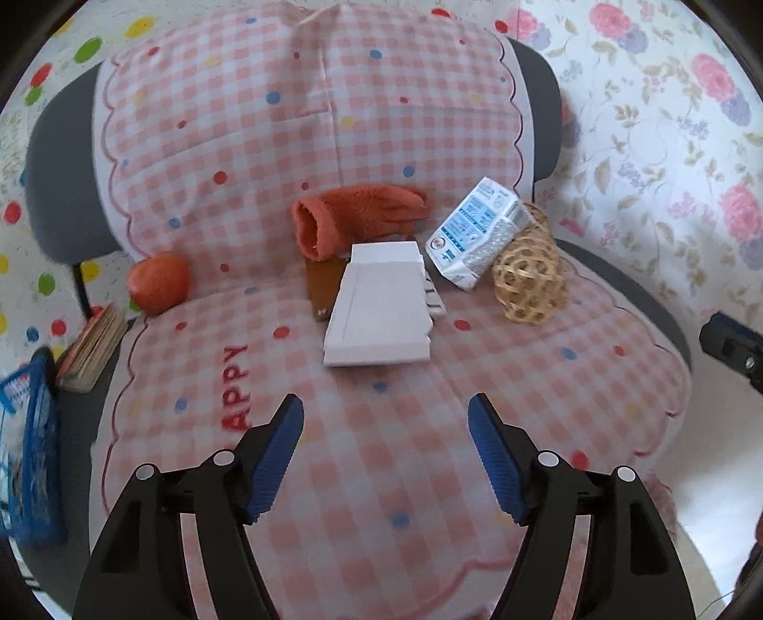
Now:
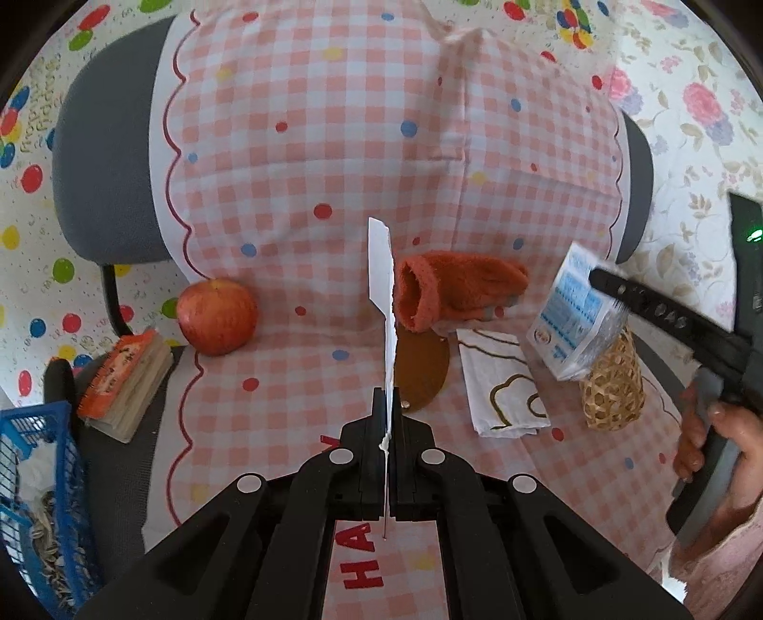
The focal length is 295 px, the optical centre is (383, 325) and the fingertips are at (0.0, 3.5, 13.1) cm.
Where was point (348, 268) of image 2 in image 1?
[251, 219]
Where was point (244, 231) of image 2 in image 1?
[168, 208]
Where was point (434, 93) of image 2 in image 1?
[292, 65]
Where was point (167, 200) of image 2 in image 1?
[111, 200]
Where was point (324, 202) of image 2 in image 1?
[219, 170]
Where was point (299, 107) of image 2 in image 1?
[192, 106]
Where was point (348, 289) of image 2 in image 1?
[255, 238]
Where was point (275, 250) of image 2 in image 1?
[193, 217]
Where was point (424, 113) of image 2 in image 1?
[286, 83]
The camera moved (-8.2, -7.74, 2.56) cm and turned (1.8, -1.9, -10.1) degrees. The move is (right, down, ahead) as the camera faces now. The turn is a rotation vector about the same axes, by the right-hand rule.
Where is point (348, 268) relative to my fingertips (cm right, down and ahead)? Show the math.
In image 1: (251, 219)
Lens distortion: too large to triangulate
Depth: about 27.0 cm
Right of the camera = (x - centre x) * depth / focal length = (348 - 383) * 27.0 / 295 = -3.2 cm
Down from the camera = (y - centre y) * depth / focal length = (268 - 325) * 27.0 / 295 = -5.2 cm
Offset = (right, down, depth) - fingertips = (-3.2, -5.2, 27.0) - (0.0, 3.5, 13.1) = (-3.2, -8.7, 13.9) cm
Would the fingertips close on that exact spot? no
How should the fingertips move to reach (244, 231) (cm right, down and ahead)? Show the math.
In image 1: (168, 208)
Lens distortion: too large to triangulate
Depth: about 22.8 cm
Right of the camera: about -12.2 cm
Down from the camera: about -8.2 cm
Offset = (right, down, depth) - fingertips = (-12.2, -8.2, 22.8) - (0.0, 3.5, 13.1) = (-12.2, -11.7, 9.7) cm
Would the fingertips close on that exact spot? no
